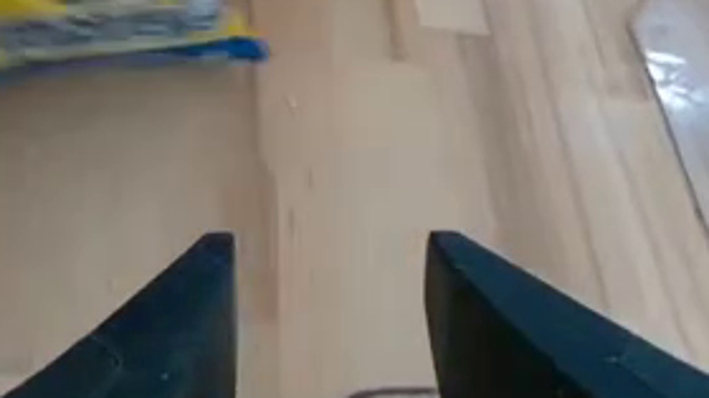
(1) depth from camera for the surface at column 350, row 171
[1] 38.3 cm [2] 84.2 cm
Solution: 1
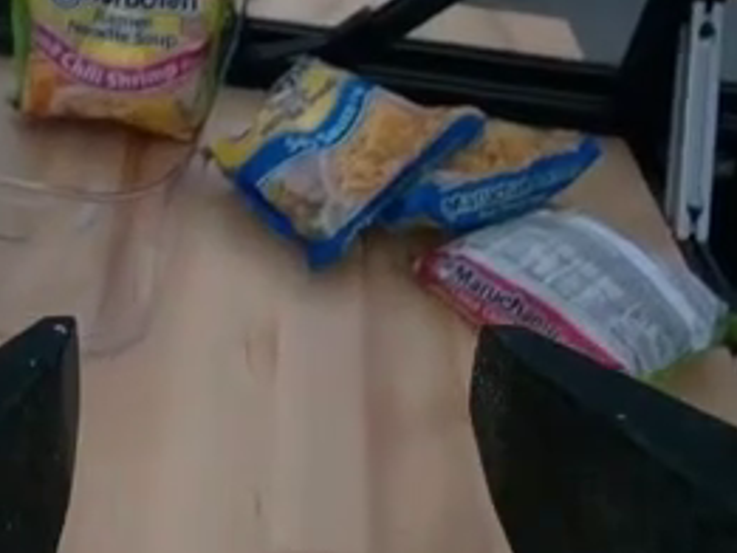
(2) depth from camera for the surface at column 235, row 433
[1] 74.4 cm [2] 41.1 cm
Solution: 2
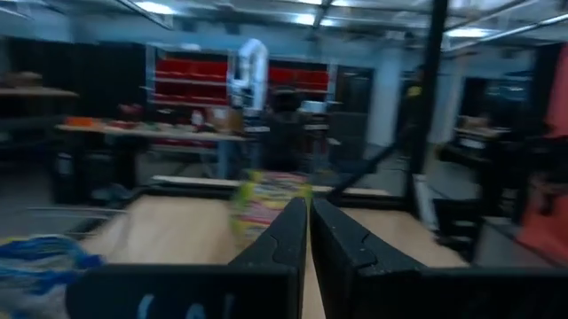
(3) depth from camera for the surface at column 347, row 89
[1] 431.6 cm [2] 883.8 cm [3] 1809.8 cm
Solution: 1
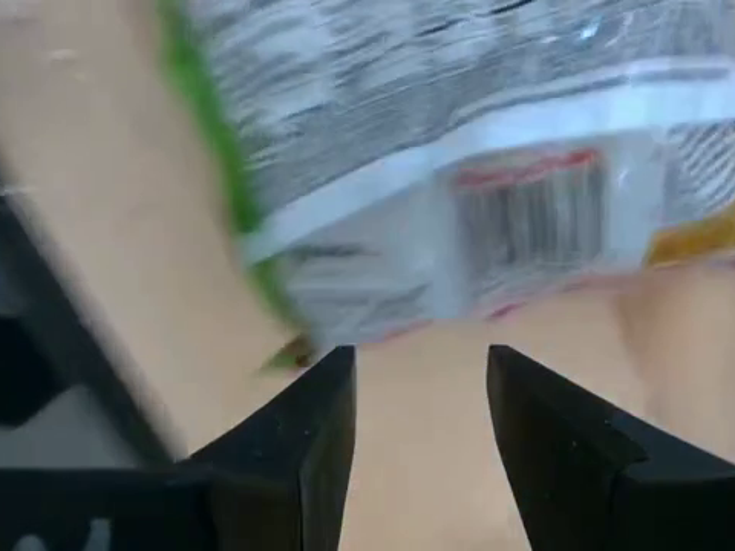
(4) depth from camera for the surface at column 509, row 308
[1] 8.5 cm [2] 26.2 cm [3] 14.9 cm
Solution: 3
